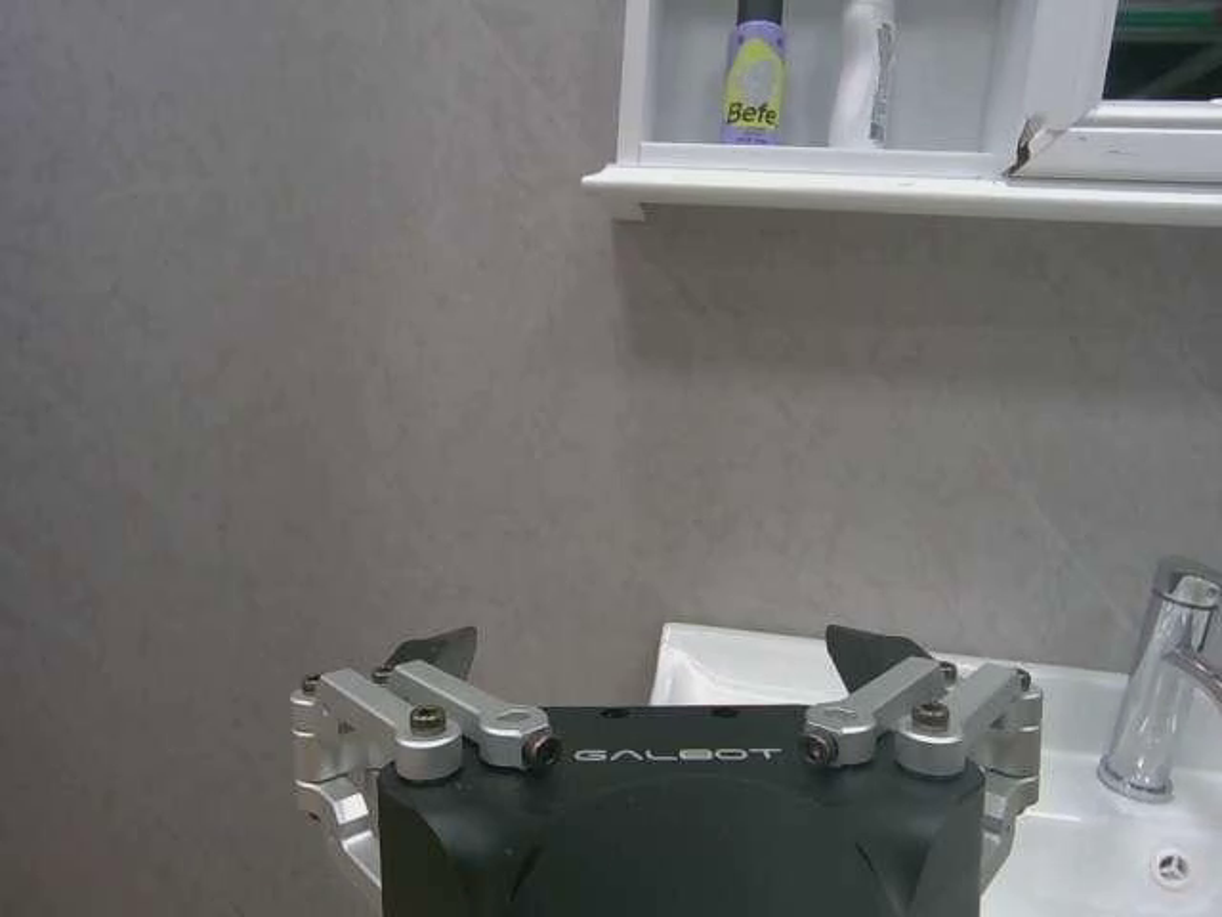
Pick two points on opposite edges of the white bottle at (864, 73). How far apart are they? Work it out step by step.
True size ≈ 3.5 cm
Opposite edges: (843, 71), (890, 76)
Size in pixels = √((890 − 843)² + (76 − 71)²) = 47 px
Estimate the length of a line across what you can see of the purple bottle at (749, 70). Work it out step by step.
True size ≈ 4.2 cm
Opposite edges: (727, 69), (784, 74)
Size in pixels = √((784 − 727)² + (74 − 69)²) = 57 px
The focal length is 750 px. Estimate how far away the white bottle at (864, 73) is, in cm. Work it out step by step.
Depth = focal length × true size ÷ size in pixels = 750 × 3.5 ÷ 47 = 55.9 cm
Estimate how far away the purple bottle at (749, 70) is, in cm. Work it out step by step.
Depth = focal length × true size ÷ size in pixels = 750 × 4.2 ÷ 57 = 55.3 cm
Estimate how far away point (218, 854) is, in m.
0.84
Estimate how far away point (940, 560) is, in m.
0.65
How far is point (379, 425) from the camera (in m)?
0.71
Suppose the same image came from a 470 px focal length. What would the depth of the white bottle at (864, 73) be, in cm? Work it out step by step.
Depth = focal length × true size ÷ size in pixels = 470 × 3.5 ÷ 47 = 35.0 cm
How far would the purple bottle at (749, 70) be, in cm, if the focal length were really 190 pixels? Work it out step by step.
Depth = focal length × true size ÷ size in pixels = 190 × 4.2 ÷ 57 = 14.0 cm
